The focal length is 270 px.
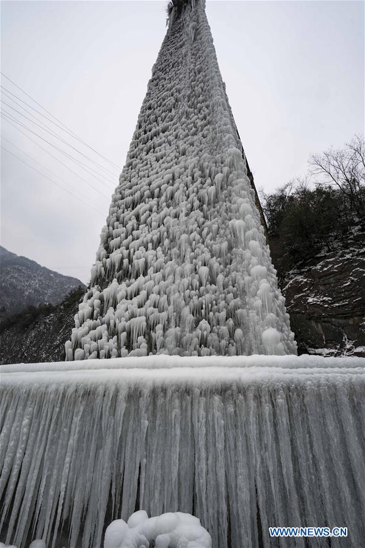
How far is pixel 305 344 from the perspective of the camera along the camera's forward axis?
700 cm

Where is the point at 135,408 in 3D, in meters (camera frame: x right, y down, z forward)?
(-0.32, 0.91, 1.81)

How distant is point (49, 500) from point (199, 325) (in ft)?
6.41

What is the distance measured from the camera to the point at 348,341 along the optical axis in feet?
22.1

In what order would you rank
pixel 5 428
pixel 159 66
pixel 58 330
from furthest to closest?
pixel 58 330, pixel 159 66, pixel 5 428

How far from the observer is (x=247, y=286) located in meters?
3.12

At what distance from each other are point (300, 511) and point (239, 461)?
379 millimetres

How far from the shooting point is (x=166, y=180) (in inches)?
175

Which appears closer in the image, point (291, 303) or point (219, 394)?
point (219, 394)

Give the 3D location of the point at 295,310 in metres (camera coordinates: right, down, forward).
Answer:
(3.37, 1.08, 8.01)

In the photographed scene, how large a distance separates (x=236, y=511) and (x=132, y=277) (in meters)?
2.90

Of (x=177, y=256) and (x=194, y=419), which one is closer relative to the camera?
(x=194, y=419)

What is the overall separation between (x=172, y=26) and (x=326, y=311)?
8.62 meters

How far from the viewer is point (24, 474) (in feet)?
6.14

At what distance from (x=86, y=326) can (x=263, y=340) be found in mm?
2370

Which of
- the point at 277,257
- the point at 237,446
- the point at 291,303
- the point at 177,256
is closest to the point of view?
the point at 237,446

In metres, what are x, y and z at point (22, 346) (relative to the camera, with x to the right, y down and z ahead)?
(-8.77, 3.96, 14.73)

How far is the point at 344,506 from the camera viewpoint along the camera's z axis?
1.40 m

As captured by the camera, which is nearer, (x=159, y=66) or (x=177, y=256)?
(x=177, y=256)

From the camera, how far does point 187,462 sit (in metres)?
1.65

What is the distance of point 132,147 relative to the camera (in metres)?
5.47

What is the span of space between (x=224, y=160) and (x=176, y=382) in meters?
3.31

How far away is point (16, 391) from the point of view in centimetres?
210
